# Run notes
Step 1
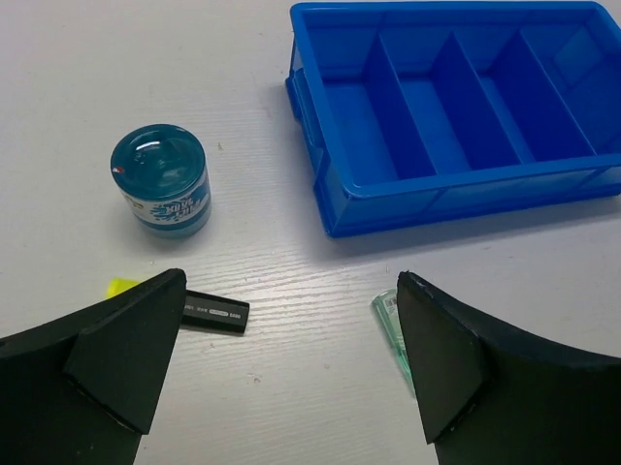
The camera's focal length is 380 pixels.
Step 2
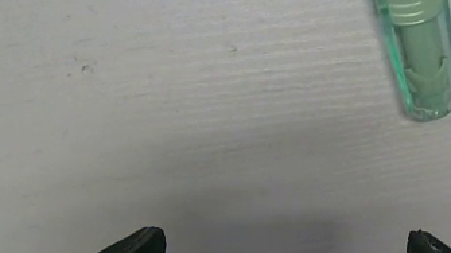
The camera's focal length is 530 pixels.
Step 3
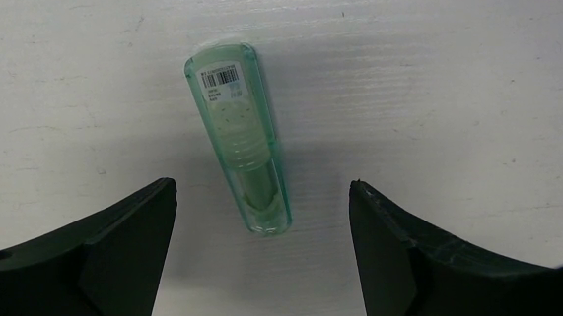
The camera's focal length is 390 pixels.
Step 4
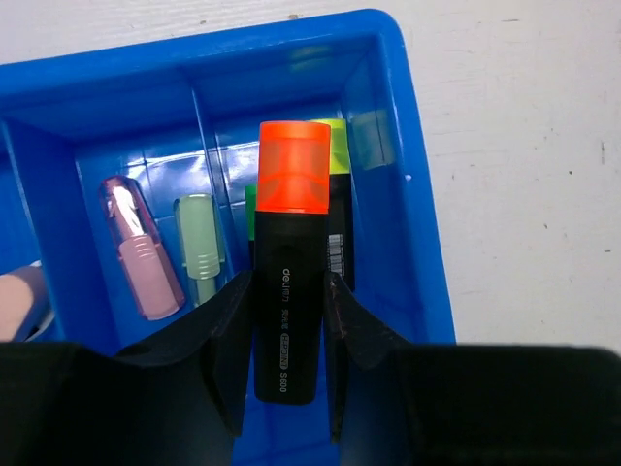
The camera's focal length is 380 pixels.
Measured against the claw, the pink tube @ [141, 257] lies left.
